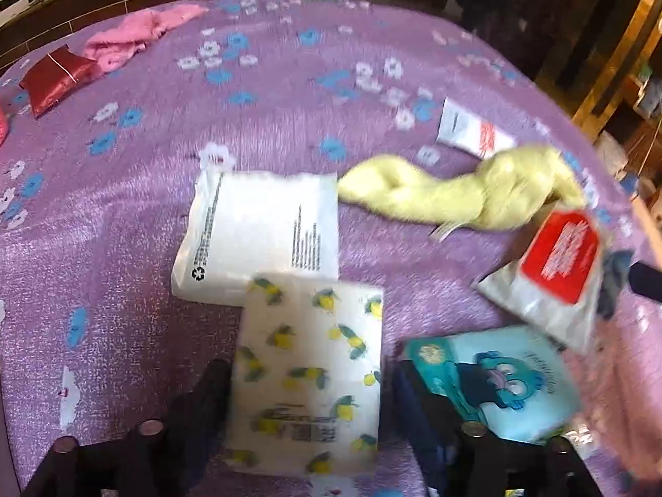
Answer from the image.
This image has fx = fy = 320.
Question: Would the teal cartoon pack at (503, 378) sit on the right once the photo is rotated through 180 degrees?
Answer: no

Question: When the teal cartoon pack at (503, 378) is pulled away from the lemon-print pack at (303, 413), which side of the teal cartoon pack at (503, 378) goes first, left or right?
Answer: right

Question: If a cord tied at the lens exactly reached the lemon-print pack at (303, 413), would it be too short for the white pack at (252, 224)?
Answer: yes

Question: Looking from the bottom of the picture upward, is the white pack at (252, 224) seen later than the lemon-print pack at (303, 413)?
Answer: yes

